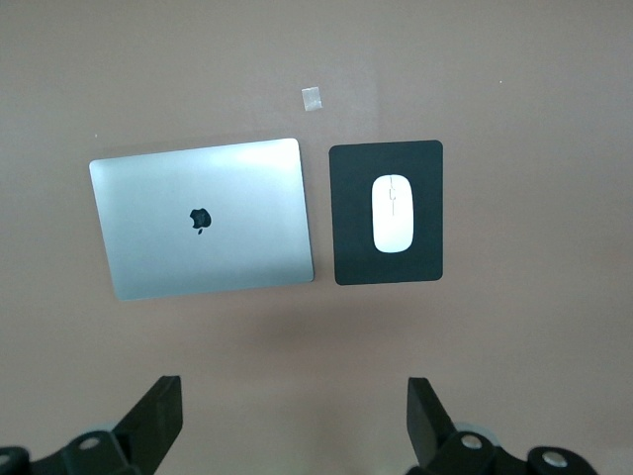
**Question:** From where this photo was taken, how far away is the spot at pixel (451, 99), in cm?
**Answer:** ~53.5 centimeters

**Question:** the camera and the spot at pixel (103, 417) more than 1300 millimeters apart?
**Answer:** no

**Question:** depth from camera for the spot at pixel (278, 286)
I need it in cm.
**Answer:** ~58.3 centimeters

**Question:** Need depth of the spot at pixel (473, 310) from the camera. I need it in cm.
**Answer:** ~59.0 centimeters

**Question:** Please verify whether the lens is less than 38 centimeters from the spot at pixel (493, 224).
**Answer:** no

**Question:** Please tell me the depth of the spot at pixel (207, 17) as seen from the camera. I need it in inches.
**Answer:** ~20.4 inches

